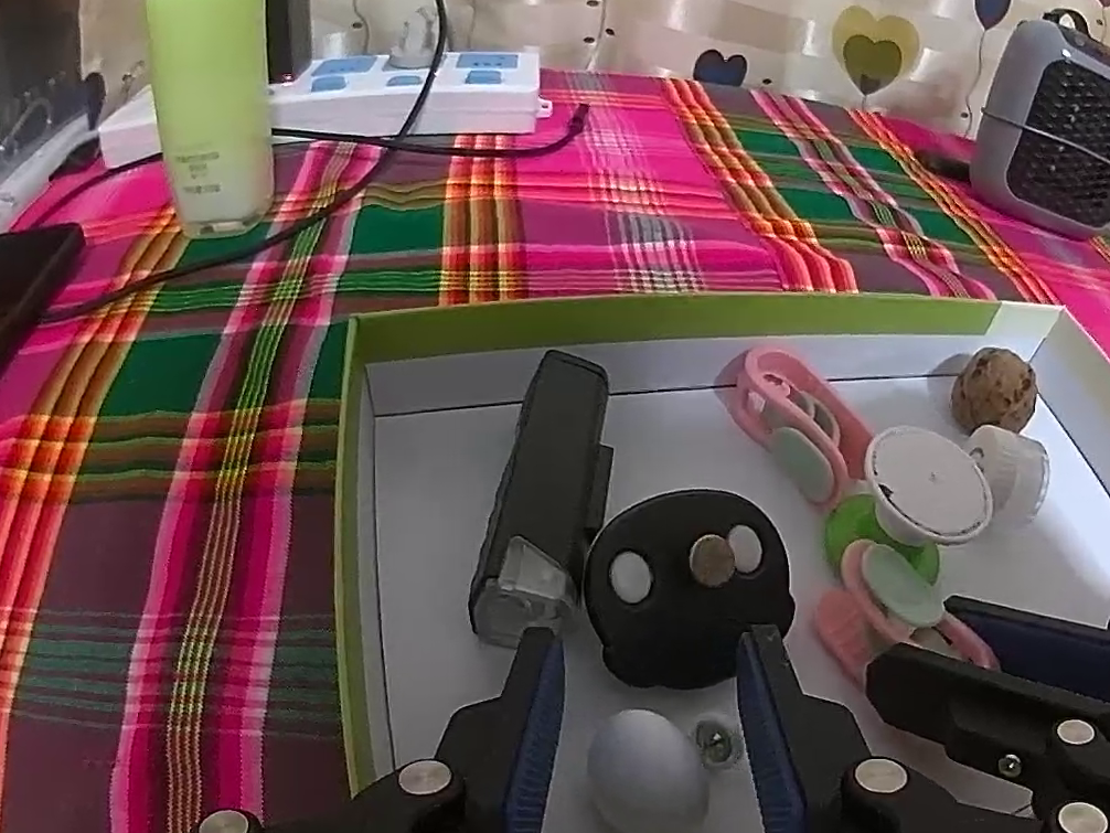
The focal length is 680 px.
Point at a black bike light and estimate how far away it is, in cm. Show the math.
Pixel: (539, 486)
Edge pixels: (496, 489), (604, 519)
Apparent size = sqrt((604 - 496)**2 + (519 - 489)**2) = 112 px
Real size ~ 2.3 cm
Distance from the camera = focal length * real size / apparent size = 680 * 2.3 / 112 = 14.0 cm
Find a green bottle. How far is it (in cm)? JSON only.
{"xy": [213, 55], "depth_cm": 17.0}
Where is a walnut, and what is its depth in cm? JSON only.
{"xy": [995, 386], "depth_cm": 19.5}
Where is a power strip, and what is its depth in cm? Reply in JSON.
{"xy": [384, 94], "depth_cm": 27.7}
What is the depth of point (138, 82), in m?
0.322
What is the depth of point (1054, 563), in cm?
18.1
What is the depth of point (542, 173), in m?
0.278
